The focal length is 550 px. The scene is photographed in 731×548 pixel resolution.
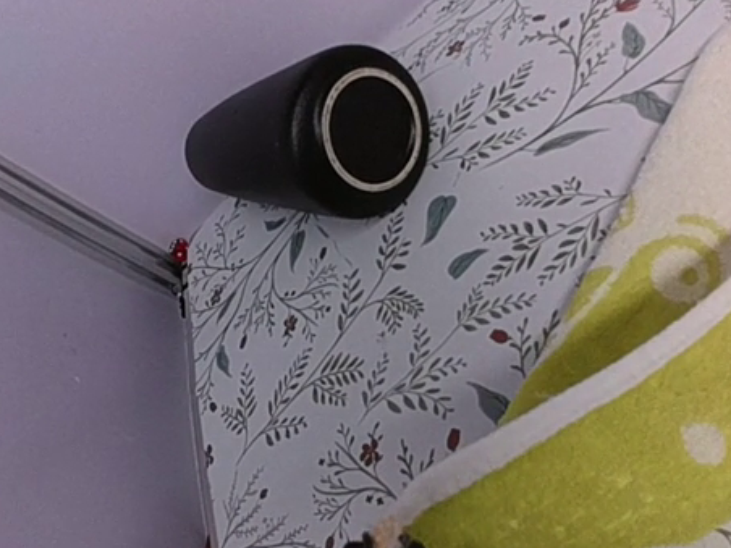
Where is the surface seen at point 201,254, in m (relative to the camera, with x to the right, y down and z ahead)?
(-0.146, -0.017, 0.476)

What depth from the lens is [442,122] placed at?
1.105 feet

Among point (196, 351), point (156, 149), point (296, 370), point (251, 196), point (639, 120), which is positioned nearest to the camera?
point (639, 120)

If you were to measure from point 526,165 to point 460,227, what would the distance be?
4.8 cm

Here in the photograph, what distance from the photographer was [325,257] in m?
0.35

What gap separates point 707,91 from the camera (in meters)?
0.20

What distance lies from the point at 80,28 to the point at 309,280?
0.28m

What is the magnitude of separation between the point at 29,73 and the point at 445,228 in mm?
367

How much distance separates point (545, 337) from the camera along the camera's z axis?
0.23 m

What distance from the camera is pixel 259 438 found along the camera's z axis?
320 mm

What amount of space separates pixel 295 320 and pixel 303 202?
0.08 metres

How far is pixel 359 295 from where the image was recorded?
1.039 feet

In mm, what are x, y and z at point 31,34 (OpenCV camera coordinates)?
(-272, -194, 364)

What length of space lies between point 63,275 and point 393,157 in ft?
1.07

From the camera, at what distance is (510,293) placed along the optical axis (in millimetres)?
249

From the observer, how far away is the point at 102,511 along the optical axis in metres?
0.33

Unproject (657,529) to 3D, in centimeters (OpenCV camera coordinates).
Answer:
(9.5, 8.4, 15.0)

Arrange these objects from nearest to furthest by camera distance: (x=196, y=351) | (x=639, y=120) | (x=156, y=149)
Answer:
(x=639, y=120)
(x=196, y=351)
(x=156, y=149)

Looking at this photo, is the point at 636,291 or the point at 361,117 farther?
the point at 361,117

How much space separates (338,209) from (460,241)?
66 mm

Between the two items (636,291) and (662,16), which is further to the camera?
(662,16)

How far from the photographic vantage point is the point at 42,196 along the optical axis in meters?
0.45

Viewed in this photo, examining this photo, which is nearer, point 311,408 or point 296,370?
point 311,408
